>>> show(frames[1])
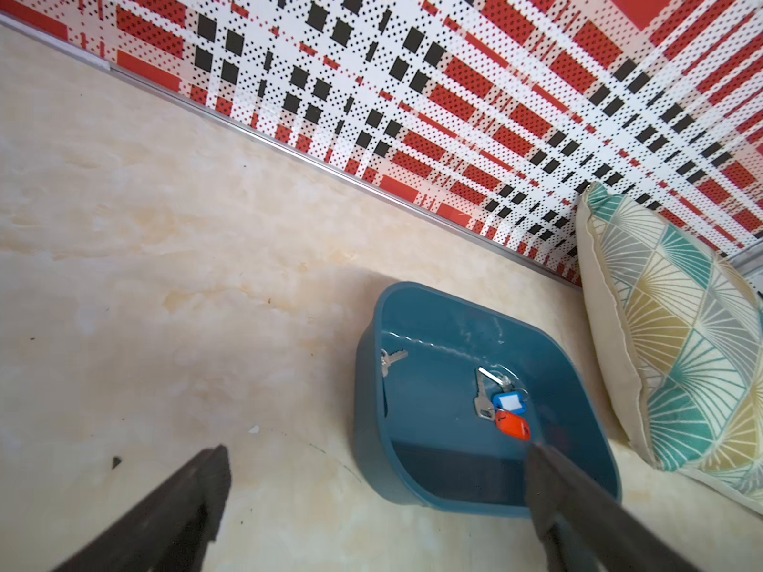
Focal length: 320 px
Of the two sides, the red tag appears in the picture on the right.
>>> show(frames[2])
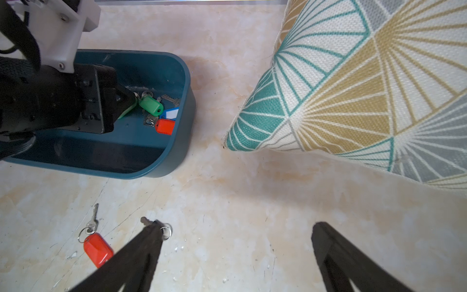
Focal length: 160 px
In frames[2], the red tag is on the left.
